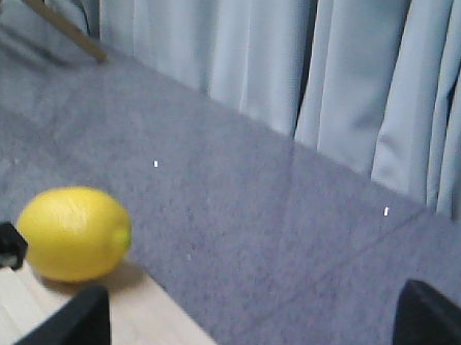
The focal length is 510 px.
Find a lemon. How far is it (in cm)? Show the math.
Location: (75, 228)
Opposite edges: (74, 187), (74, 281)
Span in the image = 281 - 187 = 94 px
Actual span ≈ 6.6 cm
Distance = focal length · actual span / span in the image = 510 · 6.6 / 94 = 35.8 cm
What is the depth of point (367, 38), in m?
0.580
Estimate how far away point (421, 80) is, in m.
0.534
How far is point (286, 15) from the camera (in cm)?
64.6
